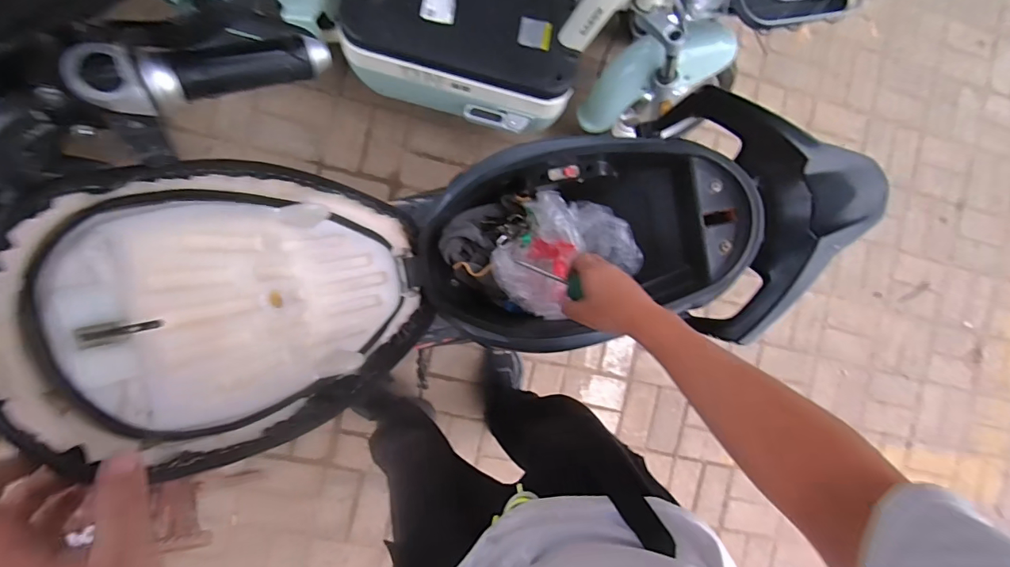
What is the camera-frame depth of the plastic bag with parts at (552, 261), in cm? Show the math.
Edge pixels: (508, 299), (628, 224)
Actual size across the line of sight ≈ 20.6 cm
Size in the image = √((628 - 508)² + (299 - 224)²) = 142 px
Focal length ≈ 450 px
Distance = focal length × actual size / size in the image = 450 × 20.6 / 142 = 65.3 cm
